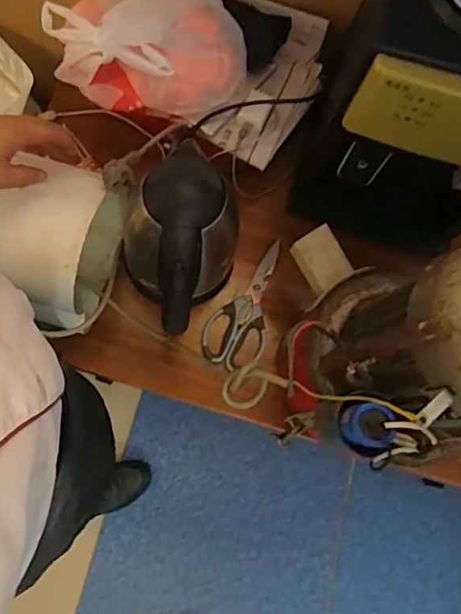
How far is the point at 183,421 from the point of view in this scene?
149.3 cm

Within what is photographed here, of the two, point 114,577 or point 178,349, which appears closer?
point 178,349

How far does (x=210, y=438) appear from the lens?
147.2 centimetres

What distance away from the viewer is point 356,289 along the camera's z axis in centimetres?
65.3

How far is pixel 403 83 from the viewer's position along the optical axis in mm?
495

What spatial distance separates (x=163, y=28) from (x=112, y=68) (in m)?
0.097

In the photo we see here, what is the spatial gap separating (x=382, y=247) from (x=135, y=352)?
40.3 cm

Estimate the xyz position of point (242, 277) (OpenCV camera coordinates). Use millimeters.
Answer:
(12, -50, 787)

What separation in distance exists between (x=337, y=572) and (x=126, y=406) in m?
0.669

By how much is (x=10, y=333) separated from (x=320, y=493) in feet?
4.127

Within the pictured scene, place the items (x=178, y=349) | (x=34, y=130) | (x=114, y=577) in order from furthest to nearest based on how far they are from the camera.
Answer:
(x=114, y=577)
(x=178, y=349)
(x=34, y=130)

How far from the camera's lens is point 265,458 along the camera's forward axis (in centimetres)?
146.1

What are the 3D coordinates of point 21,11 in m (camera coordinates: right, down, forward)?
(-0.402, -0.571, 0.894)

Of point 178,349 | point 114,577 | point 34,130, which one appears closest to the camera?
point 34,130

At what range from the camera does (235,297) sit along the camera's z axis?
2.541 feet

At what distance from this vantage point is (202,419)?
1491mm

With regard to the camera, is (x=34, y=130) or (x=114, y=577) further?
(x=114, y=577)

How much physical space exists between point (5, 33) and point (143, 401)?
3.330 feet

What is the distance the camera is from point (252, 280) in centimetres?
78.3

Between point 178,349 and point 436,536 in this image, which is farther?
point 436,536

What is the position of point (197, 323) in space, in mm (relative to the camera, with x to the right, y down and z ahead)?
(-53, 18, 768)

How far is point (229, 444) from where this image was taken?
1.464 meters

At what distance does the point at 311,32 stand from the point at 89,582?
1.345 m
